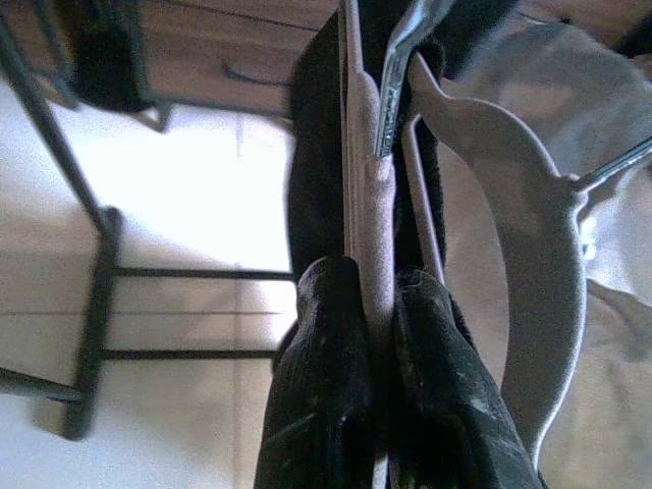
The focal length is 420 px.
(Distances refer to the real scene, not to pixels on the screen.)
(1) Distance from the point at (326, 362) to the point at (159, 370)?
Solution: 80.3 centimeters
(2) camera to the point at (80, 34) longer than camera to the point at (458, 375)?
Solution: Yes
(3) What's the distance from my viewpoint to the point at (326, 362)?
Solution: 6.2 centimeters
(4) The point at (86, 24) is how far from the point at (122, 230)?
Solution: 40.5 centimeters
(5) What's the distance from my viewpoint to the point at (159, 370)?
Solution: 76.7 centimeters
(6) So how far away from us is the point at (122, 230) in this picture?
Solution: 83.3 centimeters
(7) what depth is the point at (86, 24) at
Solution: 80.2 centimeters
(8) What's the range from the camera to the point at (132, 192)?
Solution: 86.3 centimeters
